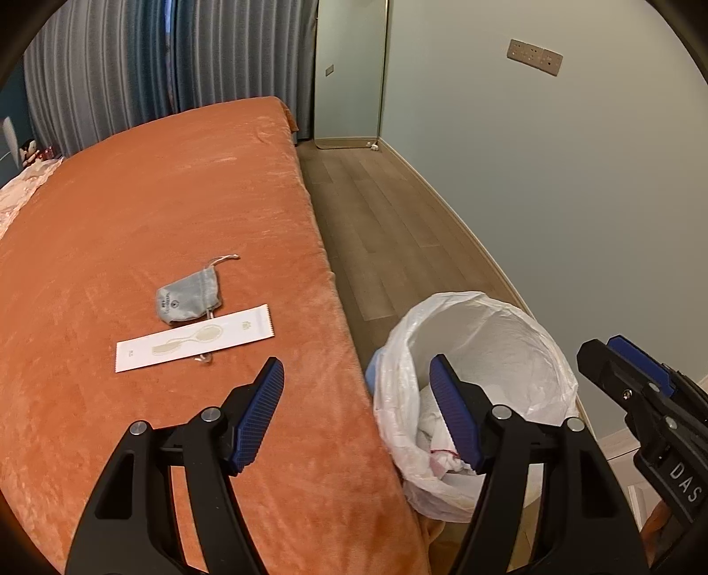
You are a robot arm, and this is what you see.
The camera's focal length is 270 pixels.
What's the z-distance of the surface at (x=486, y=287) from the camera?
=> Roughly 106.0 cm.
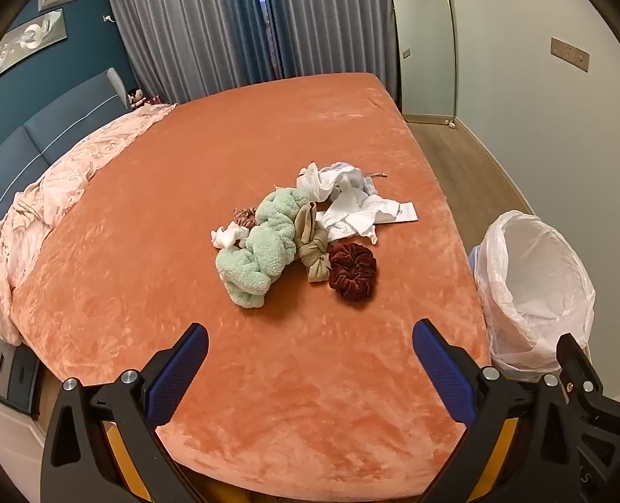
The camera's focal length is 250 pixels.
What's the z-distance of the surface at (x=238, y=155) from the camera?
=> Roughly 65.3 cm.
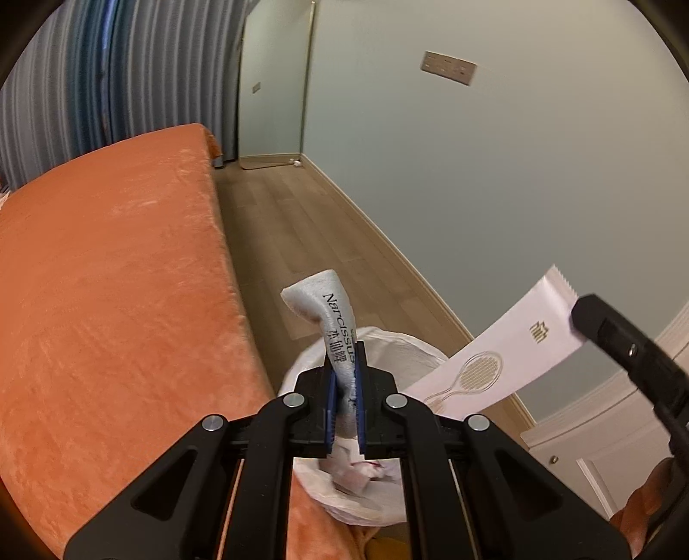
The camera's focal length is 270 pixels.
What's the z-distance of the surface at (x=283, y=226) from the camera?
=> Roughly 134.8 cm.
